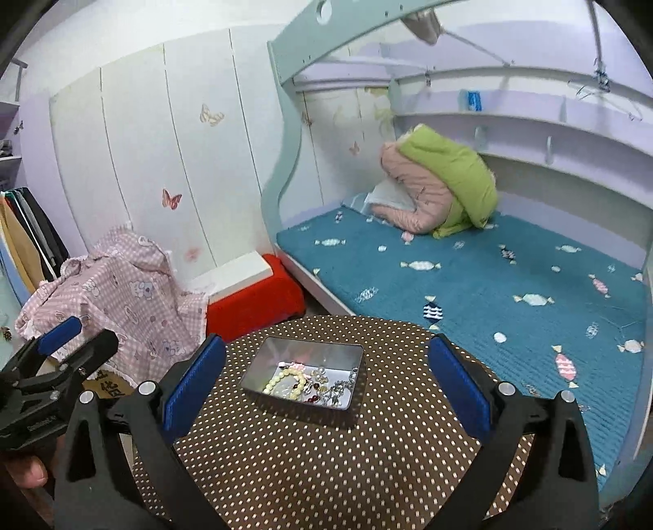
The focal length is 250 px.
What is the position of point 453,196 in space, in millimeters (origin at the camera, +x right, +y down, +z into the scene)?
(611, -332, 1066)

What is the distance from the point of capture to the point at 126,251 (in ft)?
2.858

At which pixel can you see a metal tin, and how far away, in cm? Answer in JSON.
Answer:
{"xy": [261, 365], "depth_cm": 33.0}

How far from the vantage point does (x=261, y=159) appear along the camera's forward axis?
135.3 cm

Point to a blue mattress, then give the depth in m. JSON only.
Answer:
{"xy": [489, 276], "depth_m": 0.847}

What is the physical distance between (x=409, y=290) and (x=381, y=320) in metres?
0.520

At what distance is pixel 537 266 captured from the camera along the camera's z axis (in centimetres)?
80.7

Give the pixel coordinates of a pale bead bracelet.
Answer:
(283, 381)

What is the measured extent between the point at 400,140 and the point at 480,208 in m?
0.543

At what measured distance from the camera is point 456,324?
711 mm

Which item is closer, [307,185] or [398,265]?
[398,265]

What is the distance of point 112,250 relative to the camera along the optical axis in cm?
80.8

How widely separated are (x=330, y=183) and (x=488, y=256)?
1.090m

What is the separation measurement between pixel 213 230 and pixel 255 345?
44.75 inches

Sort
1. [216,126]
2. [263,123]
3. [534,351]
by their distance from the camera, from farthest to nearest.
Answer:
1. [263,123]
2. [216,126]
3. [534,351]

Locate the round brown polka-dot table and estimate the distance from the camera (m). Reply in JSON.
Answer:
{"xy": [367, 460], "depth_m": 0.227}

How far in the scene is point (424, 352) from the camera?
348 millimetres

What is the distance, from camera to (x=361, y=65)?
4.328 feet

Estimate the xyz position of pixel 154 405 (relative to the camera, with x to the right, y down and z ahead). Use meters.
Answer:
(-0.057, 0.046, 0.060)

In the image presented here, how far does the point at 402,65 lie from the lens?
1.078 meters

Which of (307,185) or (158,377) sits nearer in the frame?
(158,377)
